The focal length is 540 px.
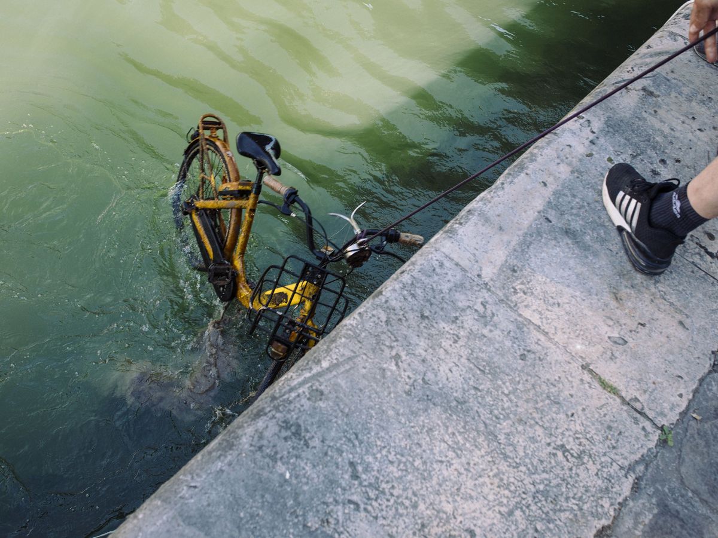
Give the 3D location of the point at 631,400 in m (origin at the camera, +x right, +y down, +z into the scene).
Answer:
(1.25, 0.61, 2.48)

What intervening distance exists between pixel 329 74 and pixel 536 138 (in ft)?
10.7

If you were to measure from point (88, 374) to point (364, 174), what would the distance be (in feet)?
9.03

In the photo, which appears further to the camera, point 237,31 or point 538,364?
point 237,31

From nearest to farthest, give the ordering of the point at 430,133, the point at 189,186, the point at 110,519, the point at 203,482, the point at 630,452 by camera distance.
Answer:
the point at 203,482 < the point at 630,452 < the point at 110,519 < the point at 189,186 < the point at 430,133

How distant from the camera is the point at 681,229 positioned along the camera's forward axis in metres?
2.84

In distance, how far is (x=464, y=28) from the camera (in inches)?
253

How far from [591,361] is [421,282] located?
0.89 m

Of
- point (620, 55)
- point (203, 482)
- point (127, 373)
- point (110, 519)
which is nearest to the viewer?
point (203, 482)

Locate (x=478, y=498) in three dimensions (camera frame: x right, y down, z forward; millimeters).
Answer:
(463, 885, 2078)

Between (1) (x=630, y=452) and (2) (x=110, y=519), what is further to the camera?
(2) (x=110, y=519)

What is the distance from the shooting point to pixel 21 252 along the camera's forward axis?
3.90 metres

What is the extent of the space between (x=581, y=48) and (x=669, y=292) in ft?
15.6

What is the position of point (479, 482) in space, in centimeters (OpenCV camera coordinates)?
(47, 84, 212)

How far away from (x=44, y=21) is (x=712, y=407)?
647 centimetres

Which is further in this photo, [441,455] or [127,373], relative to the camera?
[127,373]

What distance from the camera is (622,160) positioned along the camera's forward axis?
350 cm

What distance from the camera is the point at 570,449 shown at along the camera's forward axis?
7.48ft

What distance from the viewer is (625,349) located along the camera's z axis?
265cm

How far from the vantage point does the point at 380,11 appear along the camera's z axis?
20.9 feet

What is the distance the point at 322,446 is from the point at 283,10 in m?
5.41

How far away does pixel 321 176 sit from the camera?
4.81m

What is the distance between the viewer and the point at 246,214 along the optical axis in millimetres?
3199
